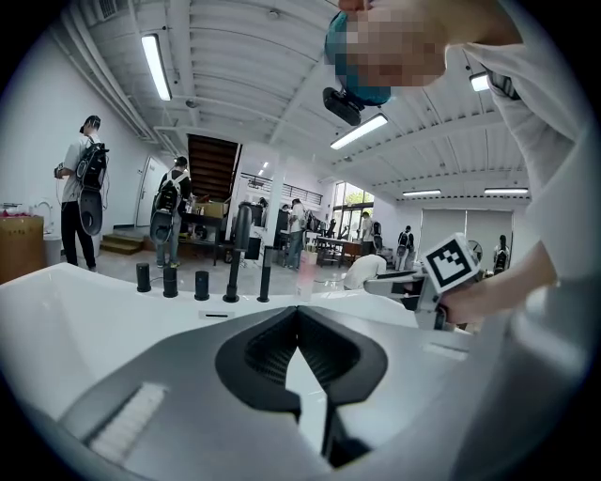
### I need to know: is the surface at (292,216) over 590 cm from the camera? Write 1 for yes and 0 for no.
0

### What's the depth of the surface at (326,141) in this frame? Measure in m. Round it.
2.70 m.

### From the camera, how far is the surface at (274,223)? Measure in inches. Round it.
124 in.

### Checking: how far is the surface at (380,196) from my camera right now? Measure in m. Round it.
4.64 m.

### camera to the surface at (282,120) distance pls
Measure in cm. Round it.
201 cm.

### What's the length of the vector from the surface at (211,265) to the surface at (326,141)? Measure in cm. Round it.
340 cm.

